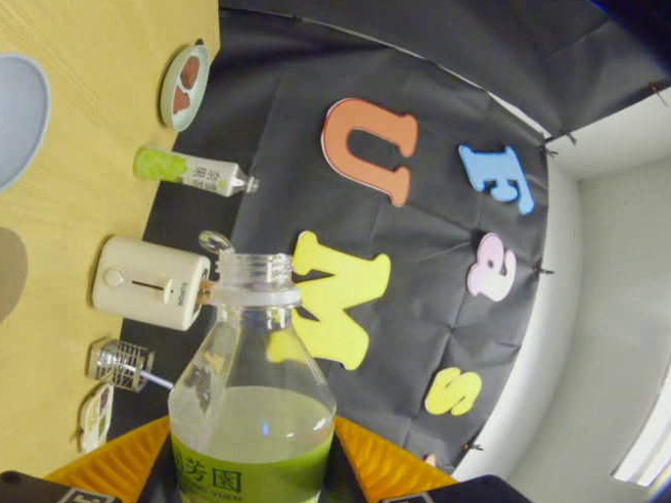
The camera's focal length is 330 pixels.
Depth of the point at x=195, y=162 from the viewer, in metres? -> 0.502 metres.
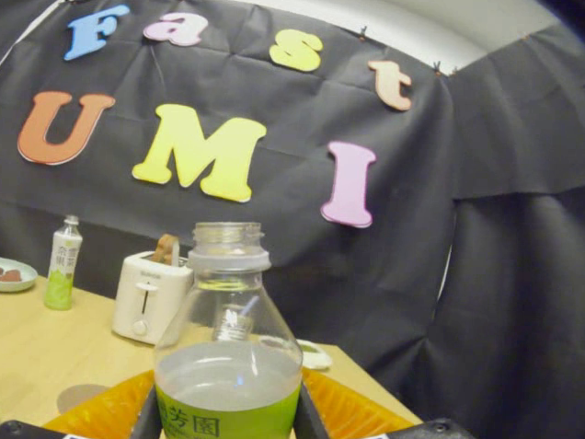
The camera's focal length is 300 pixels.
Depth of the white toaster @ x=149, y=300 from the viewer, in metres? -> 0.447 metres.
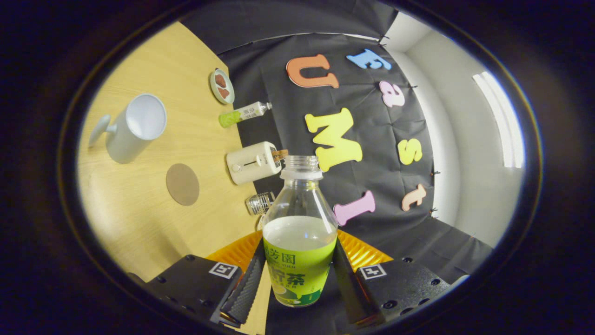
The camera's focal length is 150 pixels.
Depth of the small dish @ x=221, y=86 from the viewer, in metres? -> 0.535 metres.
